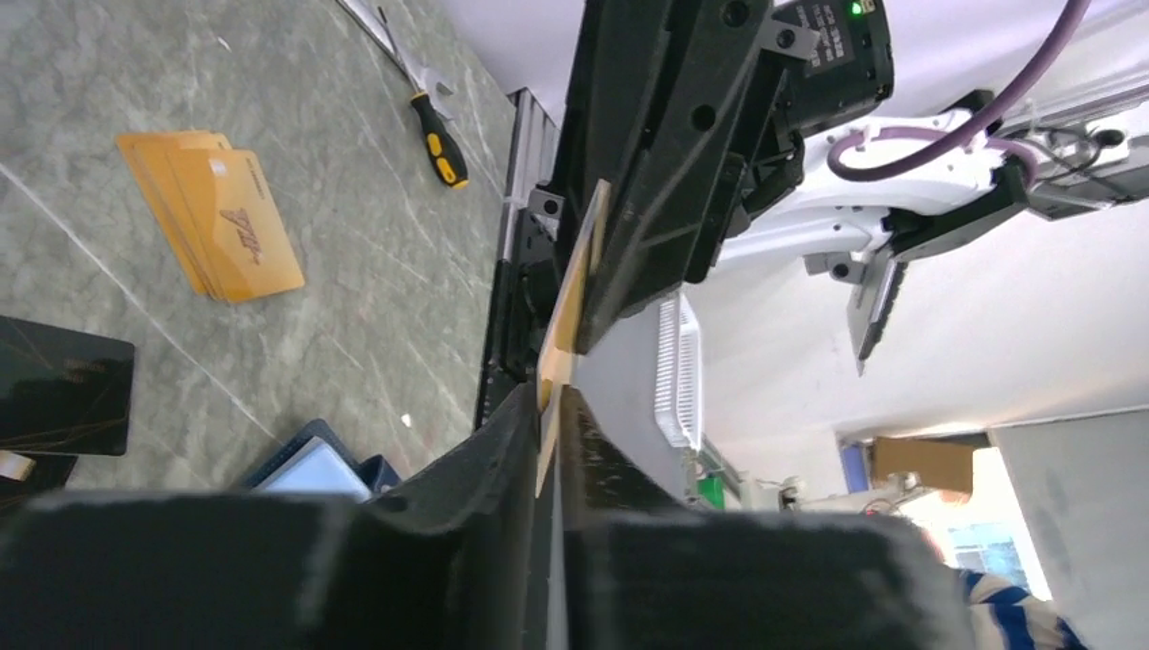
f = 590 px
Estimate the actual length of the card located at [249, 256]. (in millimeters) A rough figure will do. Answer in a sentence.
Answer: It's 85mm long.
Estimate how far from the lens the card located at [249, 256] is. (in millimeters) A rough figure will do. Answer in a sentence.
Answer: It's 330mm away.
